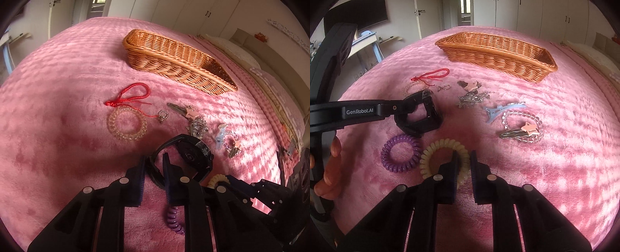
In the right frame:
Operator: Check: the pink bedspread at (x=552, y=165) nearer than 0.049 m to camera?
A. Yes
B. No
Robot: B. No
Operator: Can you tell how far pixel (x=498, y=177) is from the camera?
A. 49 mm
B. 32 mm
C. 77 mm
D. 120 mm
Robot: C. 77 mm
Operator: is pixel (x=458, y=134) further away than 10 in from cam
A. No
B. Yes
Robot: A. No
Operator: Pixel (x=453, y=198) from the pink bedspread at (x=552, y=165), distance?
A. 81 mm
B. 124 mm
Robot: B. 124 mm
